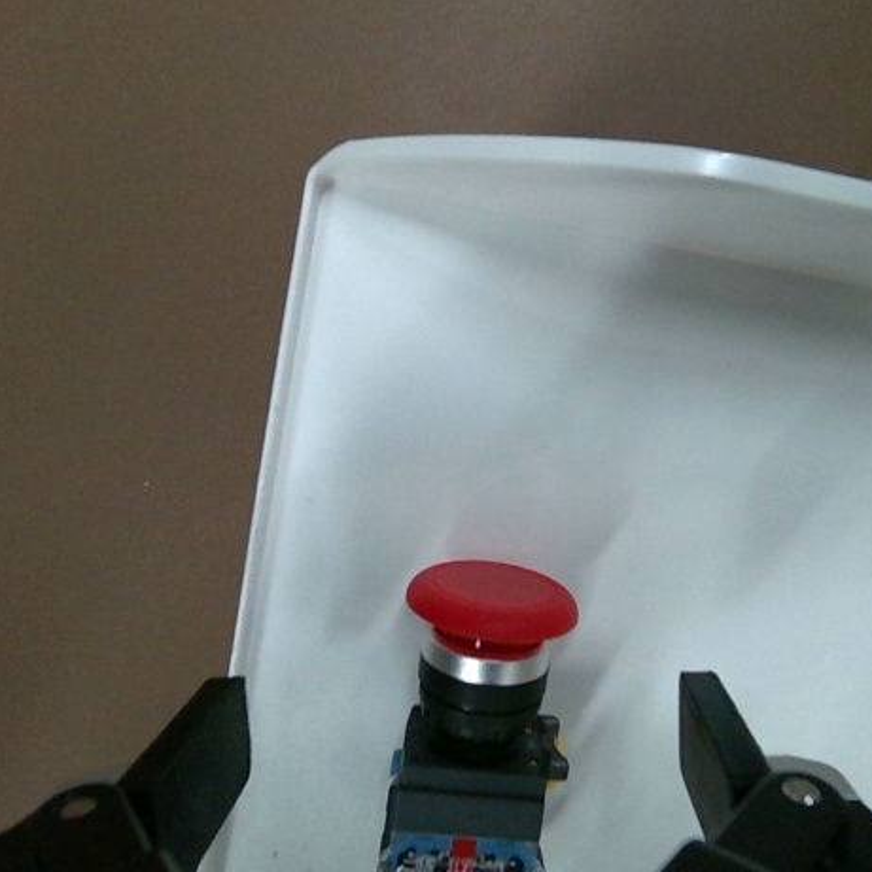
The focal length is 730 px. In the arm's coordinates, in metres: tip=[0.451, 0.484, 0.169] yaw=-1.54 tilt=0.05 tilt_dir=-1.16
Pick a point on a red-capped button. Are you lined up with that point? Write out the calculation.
Red-capped button: pixel (488, 602)
Where the gripper would land: (463, 687)
Offset right in the image ≈ 0.007 m
Offset up in the image ≈ 0.023 m
Image right, in the arm's axes = (cos(yaw), sin(yaw)) = (cos(-1.54), sin(-1.54)) = (0.031, -1.000)
Image up, in the arm's axes = (-sin(yaw), cos(yaw)) = (1.000, 0.031)
Move = offset right * image right + offset up * image up = 0.007 * (0.031, -1.000) + 0.023 * (1.000, 0.031) = (0.023, -0.006) m
New position = tip + move = (0.451, 0.484) + (0.023, -0.006) = (0.474, 0.478) m
Length of the move = sqrt(0.023^2 + (-0.006)^2) = 0.024 m
Lined up (within 0.02 m)? 0.024 >= 0.02, so no
